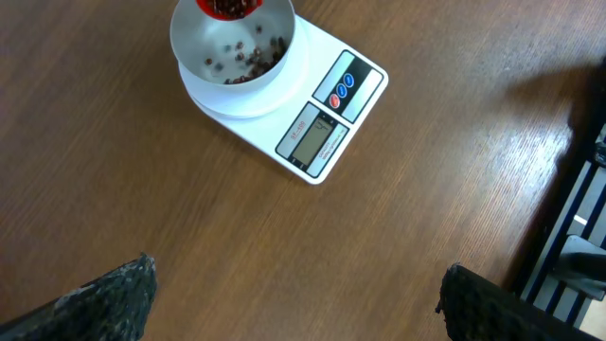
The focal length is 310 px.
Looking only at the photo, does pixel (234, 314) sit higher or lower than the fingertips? Lower.
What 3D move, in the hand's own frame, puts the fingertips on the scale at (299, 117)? Left: 0.004m / down: 0.024m / forward: 0.257m.
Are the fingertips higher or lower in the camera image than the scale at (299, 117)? Lower.
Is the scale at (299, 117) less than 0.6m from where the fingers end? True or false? True.
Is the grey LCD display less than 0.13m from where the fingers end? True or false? False.
